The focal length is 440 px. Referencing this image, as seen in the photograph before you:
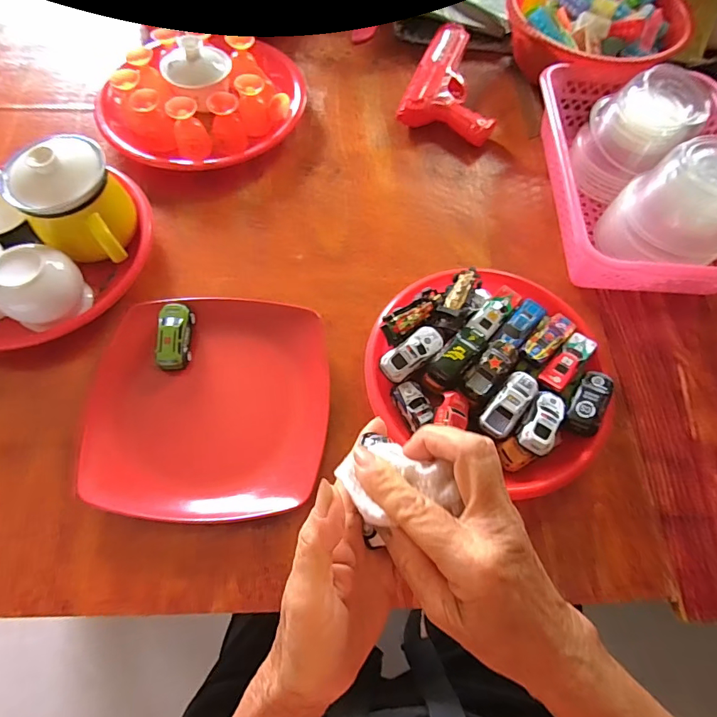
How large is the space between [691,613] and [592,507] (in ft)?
0.352

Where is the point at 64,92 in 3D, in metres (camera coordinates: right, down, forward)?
(-0.400, -0.362, 0.599)

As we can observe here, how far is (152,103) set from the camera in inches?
20.34

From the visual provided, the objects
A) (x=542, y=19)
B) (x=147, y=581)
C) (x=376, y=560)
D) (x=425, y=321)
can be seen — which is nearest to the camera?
(x=376, y=560)

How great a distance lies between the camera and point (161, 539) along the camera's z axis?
0.365 metres

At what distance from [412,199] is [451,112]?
0.446ft

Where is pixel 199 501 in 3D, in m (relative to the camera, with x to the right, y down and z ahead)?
(-0.134, 0.122, 0.373)

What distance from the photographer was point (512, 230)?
1.691ft

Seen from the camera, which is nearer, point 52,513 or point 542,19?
point 52,513

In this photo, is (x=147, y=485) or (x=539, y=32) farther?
(x=539, y=32)

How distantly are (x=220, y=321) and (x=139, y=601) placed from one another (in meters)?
0.251

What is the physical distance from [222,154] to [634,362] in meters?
0.530

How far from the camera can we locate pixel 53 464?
0.390m

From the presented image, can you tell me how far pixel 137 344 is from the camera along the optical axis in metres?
0.427

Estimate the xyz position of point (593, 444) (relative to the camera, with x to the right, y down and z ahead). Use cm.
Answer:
(20.6, 7.5, 38.8)

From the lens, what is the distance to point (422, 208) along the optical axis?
0.529 meters

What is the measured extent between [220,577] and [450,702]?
212 mm

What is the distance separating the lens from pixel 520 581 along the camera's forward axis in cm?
20.7

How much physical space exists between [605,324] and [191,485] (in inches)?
17.45

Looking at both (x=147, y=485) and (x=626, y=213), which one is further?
(x=626, y=213)

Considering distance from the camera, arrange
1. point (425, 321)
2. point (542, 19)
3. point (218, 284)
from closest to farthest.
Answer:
point (425, 321) < point (218, 284) < point (542, 19)

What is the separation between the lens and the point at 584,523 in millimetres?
376

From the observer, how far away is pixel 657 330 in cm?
47.0
